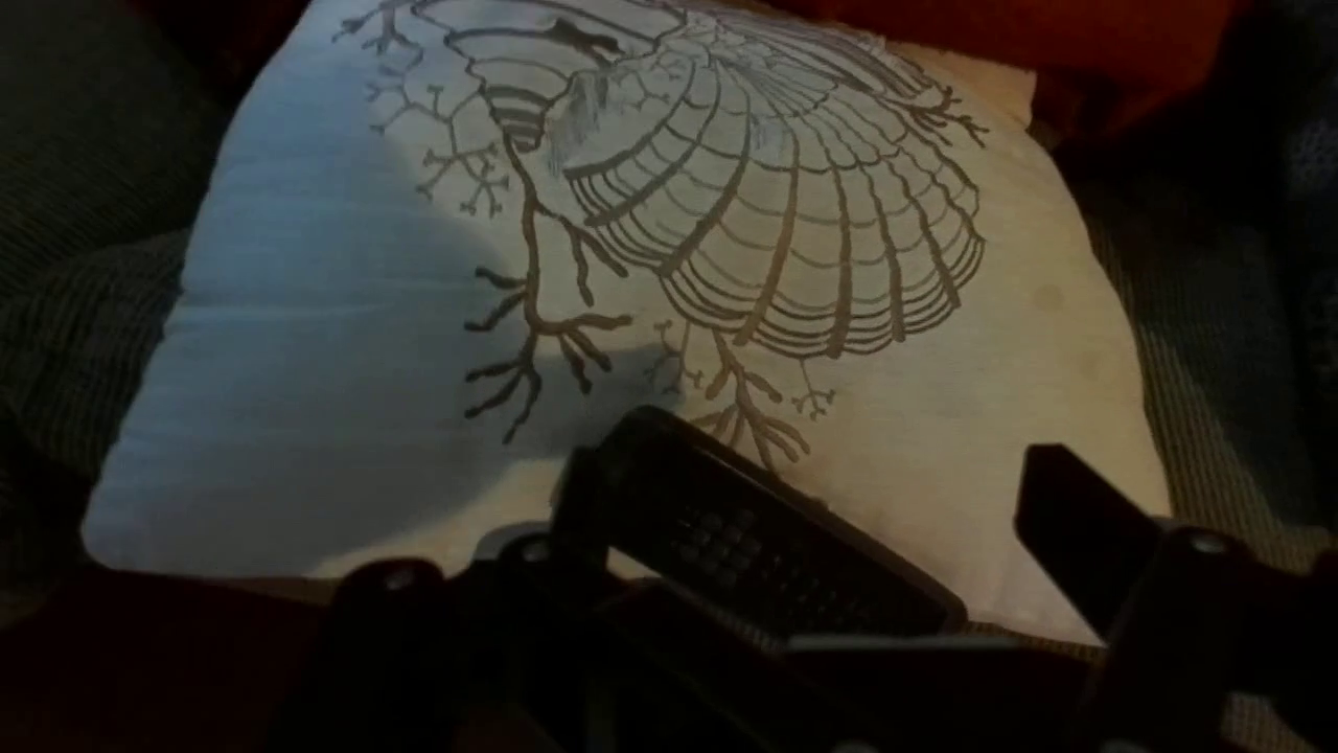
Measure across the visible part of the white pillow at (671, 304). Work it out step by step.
Actual size ≈ 38.1 cm
Opposite edges: (184, 268), (1134, 340)
Apparent size = sqrt((1134 - 184)^2 + (340 - 268)^2) = 953 px
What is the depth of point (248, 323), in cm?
26.3
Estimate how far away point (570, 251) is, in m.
0.28
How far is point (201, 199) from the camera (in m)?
0.45
